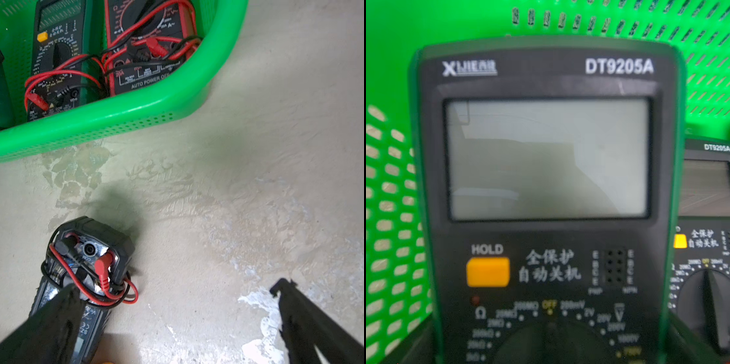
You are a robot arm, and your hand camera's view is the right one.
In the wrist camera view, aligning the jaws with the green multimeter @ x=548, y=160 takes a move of 0.002m to the left and 0.066m up.
